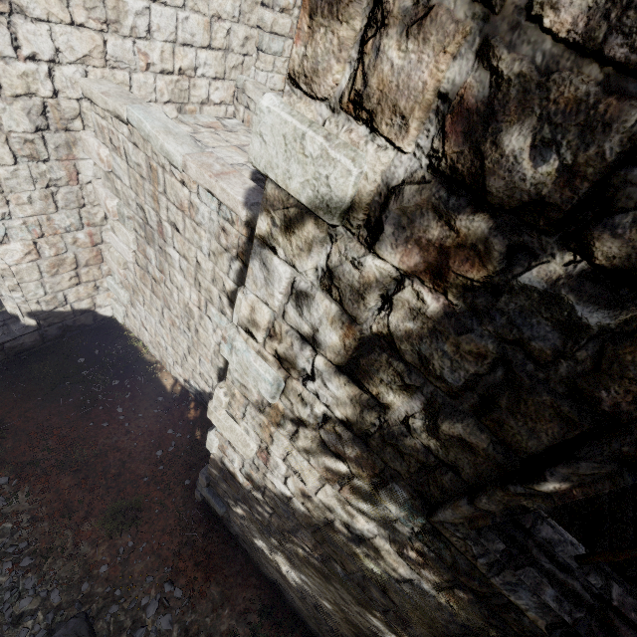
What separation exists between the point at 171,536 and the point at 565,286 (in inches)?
288

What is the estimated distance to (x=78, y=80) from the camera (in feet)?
16.4

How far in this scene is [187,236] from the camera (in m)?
4.83

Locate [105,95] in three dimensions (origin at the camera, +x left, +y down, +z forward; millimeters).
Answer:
(3029, -3171, 4520)

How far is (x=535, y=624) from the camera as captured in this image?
1820 mm

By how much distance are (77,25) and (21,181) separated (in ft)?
8.37

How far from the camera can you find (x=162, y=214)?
5.00 m

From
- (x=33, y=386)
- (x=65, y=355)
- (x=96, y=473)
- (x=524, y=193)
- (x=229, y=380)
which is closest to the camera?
(x=524, y=193)

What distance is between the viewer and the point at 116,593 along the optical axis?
5.22 meters

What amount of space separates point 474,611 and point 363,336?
2.20 m

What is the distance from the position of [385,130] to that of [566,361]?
3.65 ft

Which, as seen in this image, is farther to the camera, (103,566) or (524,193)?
(103,566)

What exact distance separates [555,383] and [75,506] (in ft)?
25.5

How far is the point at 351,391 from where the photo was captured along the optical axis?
2037 mm

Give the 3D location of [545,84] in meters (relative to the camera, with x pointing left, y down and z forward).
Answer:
(-0.65, -0.67, 0.91)

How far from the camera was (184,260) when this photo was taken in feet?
17.1

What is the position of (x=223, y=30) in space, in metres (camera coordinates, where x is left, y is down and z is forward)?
(1.80, -5.47, 6.05)

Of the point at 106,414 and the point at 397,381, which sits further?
the point at 106,414

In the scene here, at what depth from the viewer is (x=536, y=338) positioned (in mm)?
1223

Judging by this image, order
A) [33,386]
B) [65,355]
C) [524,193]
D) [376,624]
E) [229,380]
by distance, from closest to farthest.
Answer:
[524,193]
[229,380]
[376,624]
[33,386]
[65,355]

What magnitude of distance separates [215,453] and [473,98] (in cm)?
468

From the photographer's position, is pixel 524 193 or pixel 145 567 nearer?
pixel 524 193

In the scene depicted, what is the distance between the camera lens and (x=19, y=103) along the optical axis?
470cm
